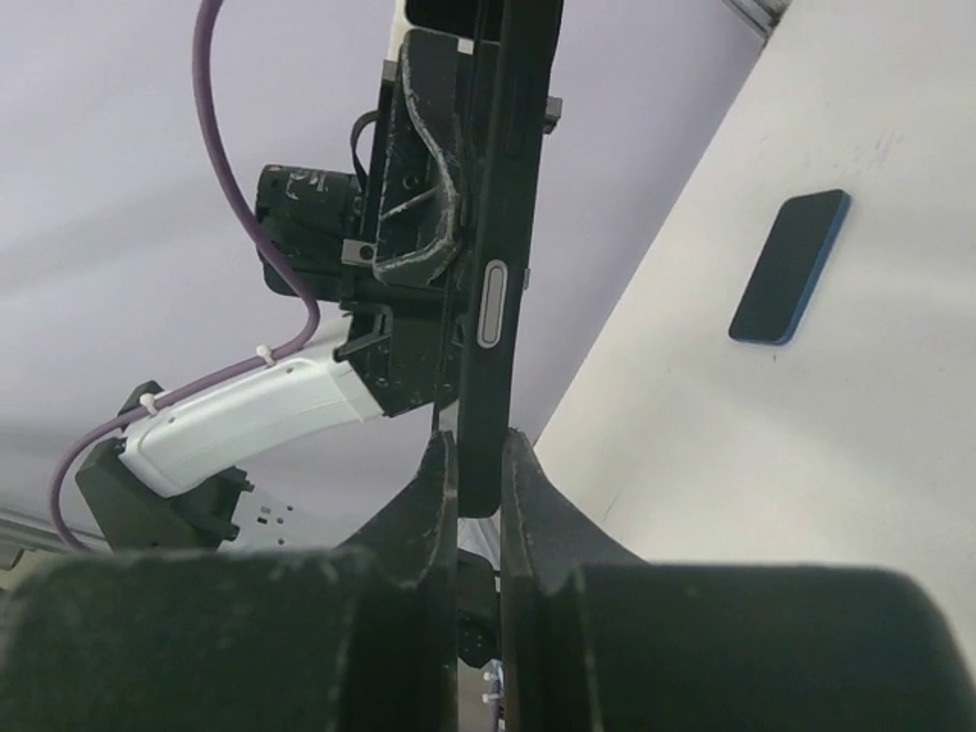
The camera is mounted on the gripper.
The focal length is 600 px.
I'm curious how long the phone is. Measure in mm. No need to be exact. Say it as you would aloud.
Answer: one hundred forty-six millimetres
So how far away from us is the phone in this picture? Measure in mm. No need to be exact. Say it as you would aloud.
Answer: five hundred twenty-three millimetres
